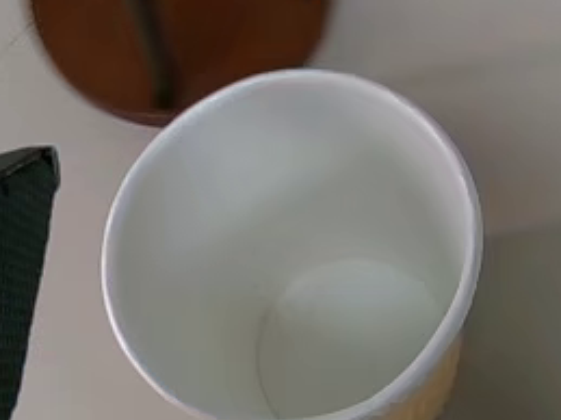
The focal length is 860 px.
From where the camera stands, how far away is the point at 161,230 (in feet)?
0.632

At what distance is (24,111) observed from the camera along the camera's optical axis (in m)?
0.314

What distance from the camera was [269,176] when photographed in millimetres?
207

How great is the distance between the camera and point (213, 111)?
0.188m

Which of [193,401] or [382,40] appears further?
[382,40]

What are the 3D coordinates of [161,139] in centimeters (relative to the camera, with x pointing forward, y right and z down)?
(18.6, -2.6, -1.5)

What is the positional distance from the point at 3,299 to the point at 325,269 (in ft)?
0.567

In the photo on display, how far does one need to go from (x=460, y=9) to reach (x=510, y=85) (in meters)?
0.035

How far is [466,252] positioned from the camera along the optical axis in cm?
15.9

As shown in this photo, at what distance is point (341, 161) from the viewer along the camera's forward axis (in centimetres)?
20.2

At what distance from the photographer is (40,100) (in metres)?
0.314

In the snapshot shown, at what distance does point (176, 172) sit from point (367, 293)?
8.1cm

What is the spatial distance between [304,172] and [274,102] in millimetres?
23

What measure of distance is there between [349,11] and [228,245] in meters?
0.115

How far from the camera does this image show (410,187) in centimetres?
19.9

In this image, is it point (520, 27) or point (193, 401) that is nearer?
point (193, 401)

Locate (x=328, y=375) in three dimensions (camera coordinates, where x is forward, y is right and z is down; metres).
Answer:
(0.243, 0.013, 0.045)

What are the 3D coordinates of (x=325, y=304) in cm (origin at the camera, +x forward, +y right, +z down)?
(25.1, 1.3, 2.7)

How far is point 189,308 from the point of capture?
208 millimetres

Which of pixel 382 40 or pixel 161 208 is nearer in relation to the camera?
pixel 161 208

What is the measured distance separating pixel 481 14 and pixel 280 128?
116mm
